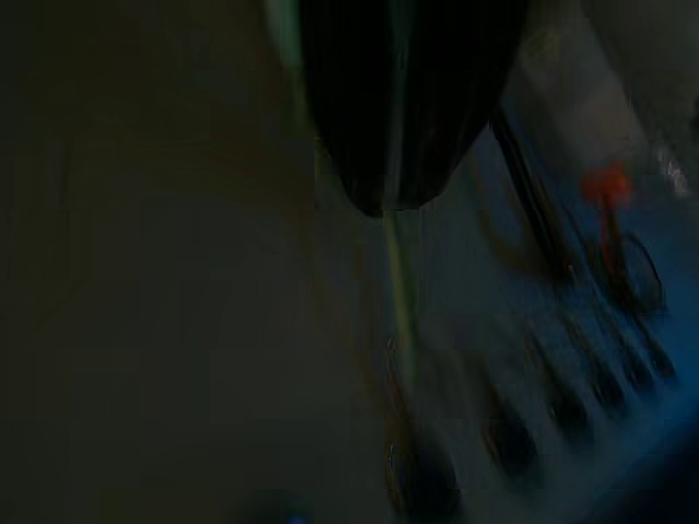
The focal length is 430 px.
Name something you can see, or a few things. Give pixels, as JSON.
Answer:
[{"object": "green strand", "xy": [401, 284]}]

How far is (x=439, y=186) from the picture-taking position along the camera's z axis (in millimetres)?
88

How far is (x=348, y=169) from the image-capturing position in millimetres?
80

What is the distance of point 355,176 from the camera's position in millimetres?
81

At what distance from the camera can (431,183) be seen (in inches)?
3.20
